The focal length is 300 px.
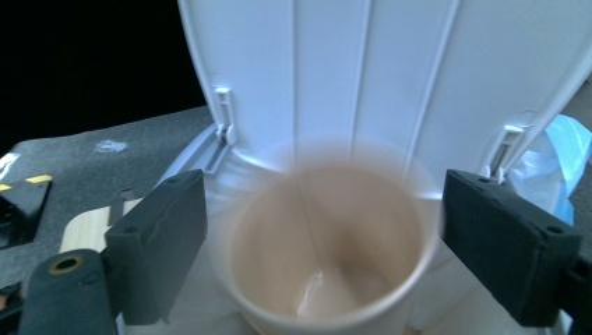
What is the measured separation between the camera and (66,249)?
412mm

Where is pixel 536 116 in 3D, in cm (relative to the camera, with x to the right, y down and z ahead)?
(10.5, -2.2, 13.1)

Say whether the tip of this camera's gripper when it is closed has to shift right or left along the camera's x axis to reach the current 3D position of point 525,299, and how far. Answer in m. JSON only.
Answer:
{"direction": "right", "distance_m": 0.042}

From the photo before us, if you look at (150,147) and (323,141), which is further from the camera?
(150,147)

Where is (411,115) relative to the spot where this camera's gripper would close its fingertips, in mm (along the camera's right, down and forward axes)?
(48, -34, 36)

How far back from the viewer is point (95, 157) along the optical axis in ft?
4.668

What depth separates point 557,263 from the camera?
0.063 m

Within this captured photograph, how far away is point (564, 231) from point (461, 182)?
2.7 cm

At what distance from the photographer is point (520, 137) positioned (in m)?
0.137

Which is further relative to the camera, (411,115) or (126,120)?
(126,120)

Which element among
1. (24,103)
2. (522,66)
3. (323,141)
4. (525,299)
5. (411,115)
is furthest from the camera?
(24,103)

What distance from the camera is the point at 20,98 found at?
1.135 meters

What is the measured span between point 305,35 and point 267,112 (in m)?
0.047

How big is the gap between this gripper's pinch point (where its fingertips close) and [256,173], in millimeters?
88

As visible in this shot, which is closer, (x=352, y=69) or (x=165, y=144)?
(x=352, y=69)

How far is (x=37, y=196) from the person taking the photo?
1.290m

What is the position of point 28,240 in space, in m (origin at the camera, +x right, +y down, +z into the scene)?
(-1.027, 0.281, 1.160)

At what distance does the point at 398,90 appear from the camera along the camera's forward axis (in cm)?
14.2

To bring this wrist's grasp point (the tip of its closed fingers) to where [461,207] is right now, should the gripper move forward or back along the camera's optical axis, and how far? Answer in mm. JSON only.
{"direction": "back", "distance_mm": 24}

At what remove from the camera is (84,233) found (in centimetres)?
42.6

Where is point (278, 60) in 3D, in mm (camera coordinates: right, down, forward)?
(-8, -53, 149)

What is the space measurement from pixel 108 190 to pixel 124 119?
1.039 feet

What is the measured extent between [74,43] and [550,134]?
1322mm

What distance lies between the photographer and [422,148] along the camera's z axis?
0.156m

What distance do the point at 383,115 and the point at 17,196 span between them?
169.3cm

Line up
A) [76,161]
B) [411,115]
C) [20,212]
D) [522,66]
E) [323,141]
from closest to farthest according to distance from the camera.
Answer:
[522,66] < [411,115] < [323,141] < [20,212] < [76,161]

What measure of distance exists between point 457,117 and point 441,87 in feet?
0.058
